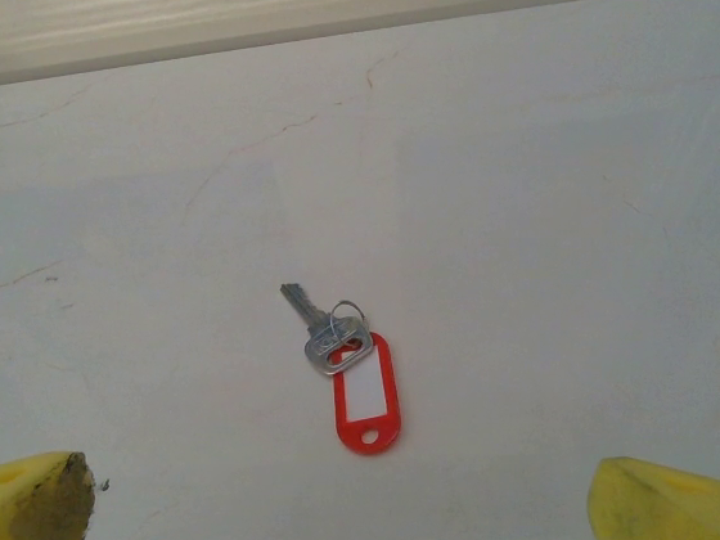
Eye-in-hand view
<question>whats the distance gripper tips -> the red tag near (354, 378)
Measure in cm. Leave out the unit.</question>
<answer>9.2</answer>
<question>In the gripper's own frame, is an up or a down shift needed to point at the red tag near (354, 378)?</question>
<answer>down</answer>
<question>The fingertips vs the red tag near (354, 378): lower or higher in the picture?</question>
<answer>lower</answer>
